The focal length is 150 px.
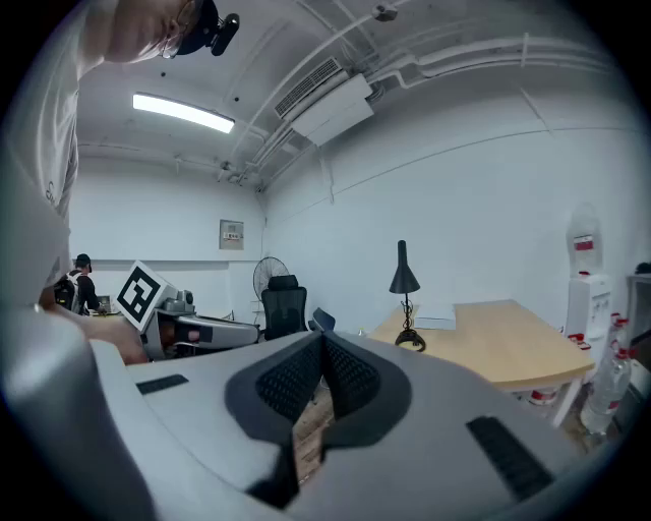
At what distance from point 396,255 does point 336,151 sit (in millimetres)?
1668

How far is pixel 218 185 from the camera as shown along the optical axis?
2459mm

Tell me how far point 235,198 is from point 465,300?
12.380 feet

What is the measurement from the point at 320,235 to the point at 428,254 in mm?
1335

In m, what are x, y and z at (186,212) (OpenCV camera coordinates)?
(-2.424, -0.779, 2.042)

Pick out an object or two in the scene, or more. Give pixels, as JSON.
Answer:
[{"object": "lamp", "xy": [404, 294]}]

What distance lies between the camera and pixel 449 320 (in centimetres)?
67.3

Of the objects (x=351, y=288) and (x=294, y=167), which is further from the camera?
(x=294, y=167)

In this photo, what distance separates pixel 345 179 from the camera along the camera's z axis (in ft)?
5.98

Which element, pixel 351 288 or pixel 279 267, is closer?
pixel 351 288

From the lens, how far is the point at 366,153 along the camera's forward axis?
5.325ft

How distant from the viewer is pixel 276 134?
181.8cm

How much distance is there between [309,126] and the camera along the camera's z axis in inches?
59.58

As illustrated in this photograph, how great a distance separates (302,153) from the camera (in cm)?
218.5

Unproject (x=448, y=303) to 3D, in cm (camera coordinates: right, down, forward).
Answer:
(104.4, 40.2, 110.4)

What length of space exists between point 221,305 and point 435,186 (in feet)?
11.39

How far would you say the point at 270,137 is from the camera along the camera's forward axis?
1865 millimetres

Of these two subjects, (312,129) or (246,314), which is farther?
(246,314)
